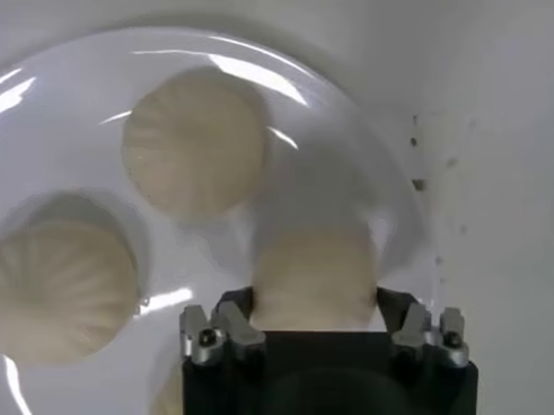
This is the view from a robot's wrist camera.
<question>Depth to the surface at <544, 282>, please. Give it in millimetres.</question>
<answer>250</answer>
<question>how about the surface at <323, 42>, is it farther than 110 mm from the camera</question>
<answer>yes</answer>
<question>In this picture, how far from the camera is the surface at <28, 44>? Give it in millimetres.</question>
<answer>226</answer>
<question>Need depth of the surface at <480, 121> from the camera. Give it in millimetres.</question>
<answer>246</answer>
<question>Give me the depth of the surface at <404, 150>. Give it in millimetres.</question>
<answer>241</answer>
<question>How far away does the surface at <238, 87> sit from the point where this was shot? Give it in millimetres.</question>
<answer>218</answer>
